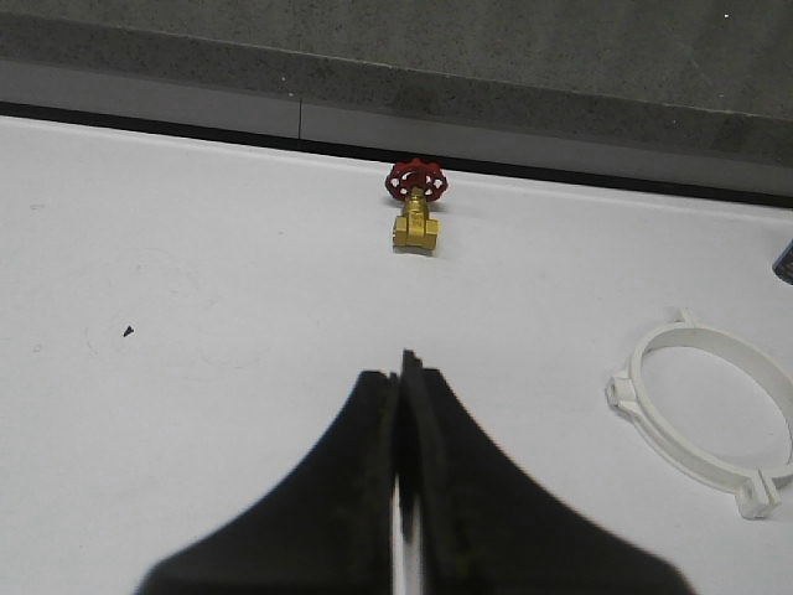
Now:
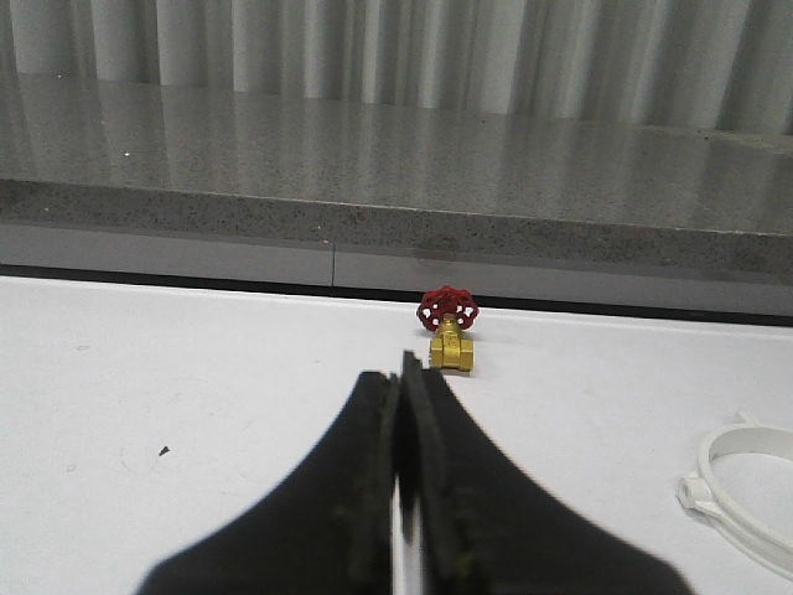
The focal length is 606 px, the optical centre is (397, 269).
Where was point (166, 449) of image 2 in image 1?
[130, 329]
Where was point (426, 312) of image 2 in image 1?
[395, 182]
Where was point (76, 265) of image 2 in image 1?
[18, 100]
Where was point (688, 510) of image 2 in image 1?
[612, 405]
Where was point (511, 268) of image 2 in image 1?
[487, 133]
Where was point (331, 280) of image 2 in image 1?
[297, 133]
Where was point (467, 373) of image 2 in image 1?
[430, 252]
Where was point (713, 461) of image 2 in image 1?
[645, 357]
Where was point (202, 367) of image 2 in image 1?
[162, 235]
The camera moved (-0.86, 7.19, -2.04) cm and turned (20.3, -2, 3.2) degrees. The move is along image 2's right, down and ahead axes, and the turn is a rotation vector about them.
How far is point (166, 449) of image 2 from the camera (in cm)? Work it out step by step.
In image 1: (130, 329)
Lens distortion: small
Without the rotation = (130, 329) rotated by (-20.3, 2, -3.2) degrees = (138, 578)
Disparity in y = 578 - 449 = 129 px
Pixels from centre = 578 - 269 = 309 px
Depth = (focal length * move down - pixels from centre * move ahead) / disparity = (606 * 7.19 - 309 * (-2.04)) / 129 = (4357.14 - (-630.36)) / 129 = 4987.5 / 129 = 38.7 cm
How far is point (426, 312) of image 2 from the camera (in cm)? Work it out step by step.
In image 1: (395, 182)
Lens distortion: small
Without the rotation = (395, 182) rotated by (-20.3, 2, -3.2) degrees = (418, 399)
Disparity in y = 399 - 312 = 87 px
Pixels from centre = 399 - 269 = 130 px
Depth = (focal length * move down - pixels from centre * move ahead) / disparity = (606 * 7.19 - 130 * (-2.04)) / 87 = (4357.14 - (-265.2)) / 87 = 4622.34 / 87 = 53.1 cm
